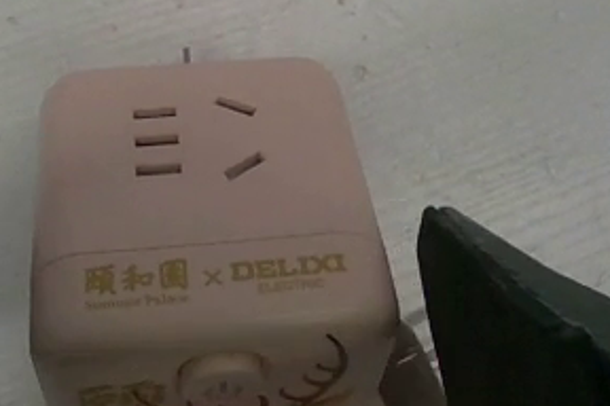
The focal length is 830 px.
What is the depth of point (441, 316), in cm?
13.7
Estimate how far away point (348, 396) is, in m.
0.14
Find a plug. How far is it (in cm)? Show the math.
Location: (214, 320)
Opposite edges: (33, 280), (381, 247)
Apparent span = sqrt((381 - 33)**2 + (280 - 247)**2) = 350 px
Physical span ~ 5.3 cm
Depth = focal length * physical span / apparent span = 830 * 5.3 / 350 = 12.6 cm
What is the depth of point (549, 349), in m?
0.09
